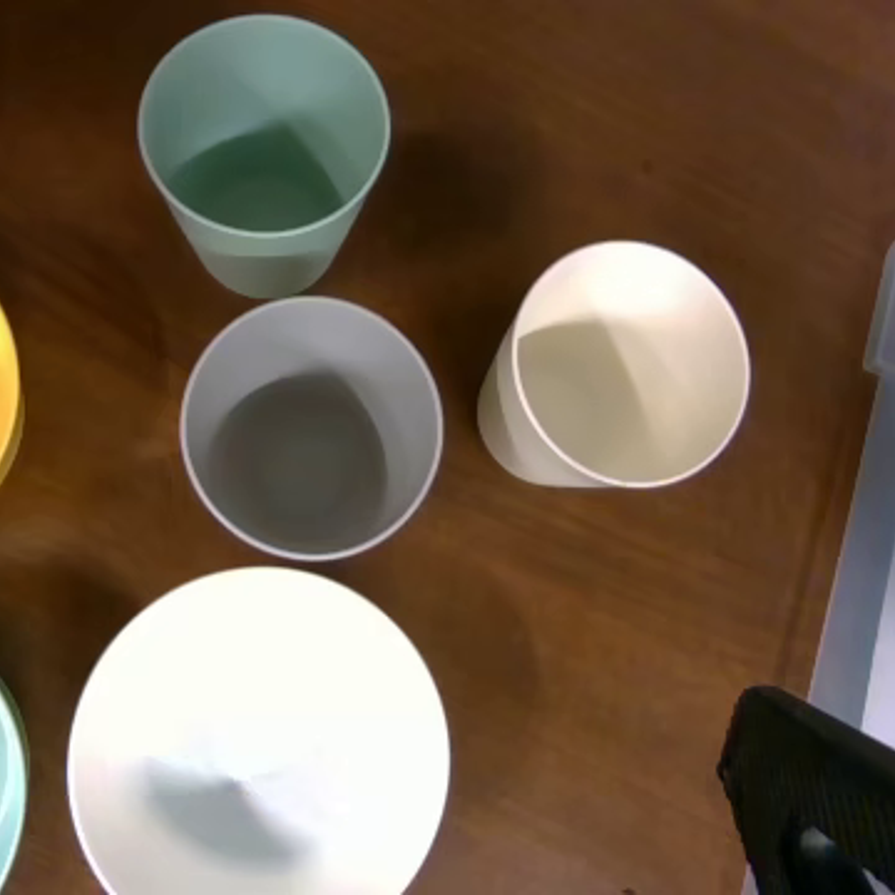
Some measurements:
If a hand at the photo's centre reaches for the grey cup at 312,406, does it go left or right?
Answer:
left
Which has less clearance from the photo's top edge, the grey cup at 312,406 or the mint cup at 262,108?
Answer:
the mint cup
